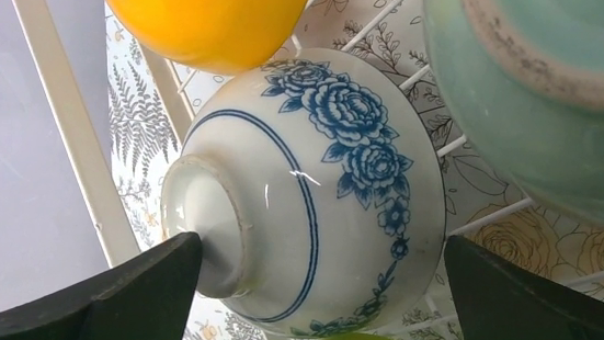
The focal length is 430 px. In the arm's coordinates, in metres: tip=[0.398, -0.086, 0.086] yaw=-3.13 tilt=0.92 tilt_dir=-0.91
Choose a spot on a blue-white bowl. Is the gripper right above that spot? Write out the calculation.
Blue-white bowl: at (315, 191)
Going straight down, the gripper lands at: (322, 245)
Gap right in the image ≈ 0.012 m
Gap up in the image ≈ 0.023 m
Image right, in the arm's axes = (cos(yaw), sin(yaw)) = (cos(-3.13), sin(-3.13)) = (-1.000, -0.012)
Image up, in the arm's axes = (-sin(yaw), cos(yaw)) = (0.012, -1.000)
Move = gap right · image right + gap up · image up = 0.012 · (-1.000, -0.012) + 0.023 · (0.012, -1.000) = (-0.012, -0.023) m
Goal = tip + move = (0.398, -0.086) + (-0.012, -0.023) = (0.386, -0.109) m
Length of the move = √((-0.012)² + (-0.023)²) = 0.026 m
Lined up (within 0.02 m)? 0.026 ≥ 0.02, so no
